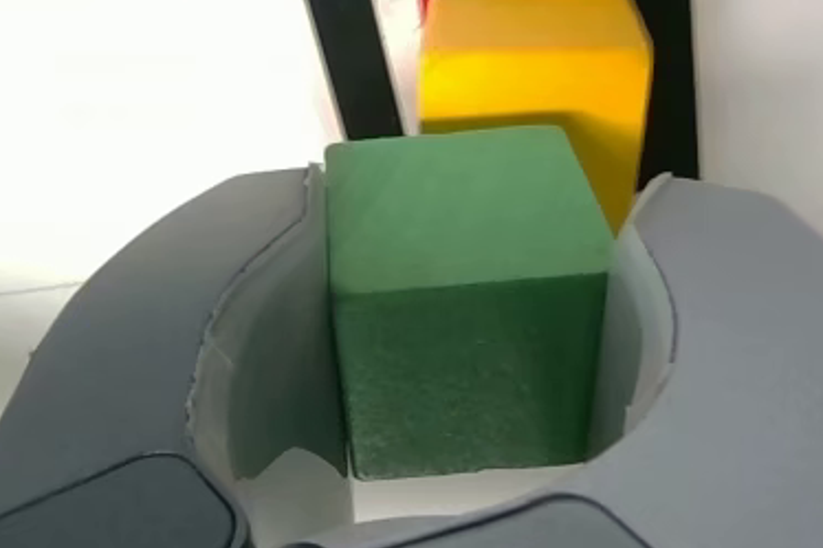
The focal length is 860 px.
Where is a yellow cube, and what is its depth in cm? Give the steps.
Pixel: (553, 53)
Edge pixels: (418, 89), (646, 109)
Span in the image = sqrt((646 - 418)^2 + (109 - 89)^2) = 229 px
Actual span: about 3.9 cm
Depth = focal length * actual span / span in the image = 860 * 3.9 / 229 = 14.6 cm
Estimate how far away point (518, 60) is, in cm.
14.8
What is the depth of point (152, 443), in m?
0.077
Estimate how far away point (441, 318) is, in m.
0.110
